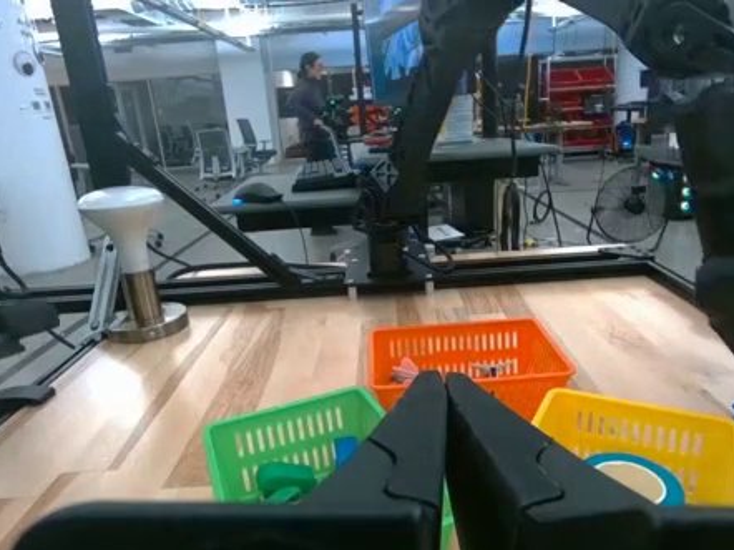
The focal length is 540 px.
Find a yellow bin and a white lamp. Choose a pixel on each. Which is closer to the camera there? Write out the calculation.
Yellow bin: at (688, 441), depth ≈ 32.9 cm
White lamp: at (120, 208), depth ≈ 59.6 cm
Compare the depths: 32.9 < 59.6
Answer: yellow bin
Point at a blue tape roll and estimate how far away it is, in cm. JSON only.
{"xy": [666, 476], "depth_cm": 31.8}
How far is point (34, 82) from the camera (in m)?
3.118
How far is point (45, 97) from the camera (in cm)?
316.0
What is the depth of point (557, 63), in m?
3.876
